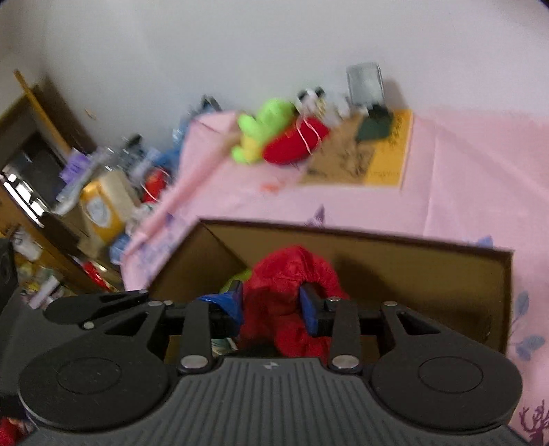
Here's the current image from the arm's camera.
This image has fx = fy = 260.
1. What's the depth to the spot at (457, 74) in cm?
Estimated at 32.7 cm.
2. Work out which of the spot at (416, 254) and the spot at (211, 183) is closer to the camera.
The spot at (416, 254) sits closer.
3. Say how far the spot at (211, 183) is from the spot at (147, 55). Use cm.
Looks like 53.4 cm.
4. the depth at the spot at (199, 243) in cm?
Estimated at 30.6 cm.
